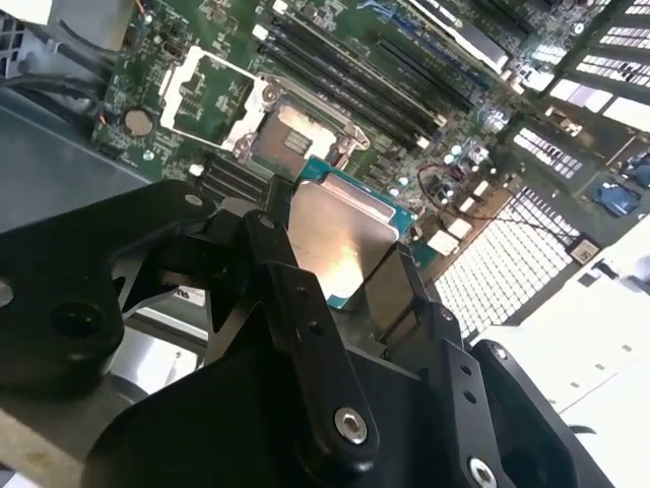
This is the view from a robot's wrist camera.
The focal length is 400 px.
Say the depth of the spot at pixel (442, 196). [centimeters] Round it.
35 cm.

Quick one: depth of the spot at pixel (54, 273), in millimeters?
66 mm.

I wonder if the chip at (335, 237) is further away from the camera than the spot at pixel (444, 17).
No.

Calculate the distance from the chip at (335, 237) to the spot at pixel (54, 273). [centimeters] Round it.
9 cm.

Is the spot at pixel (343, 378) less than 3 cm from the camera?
No.

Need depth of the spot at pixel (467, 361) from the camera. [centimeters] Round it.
9 cm.

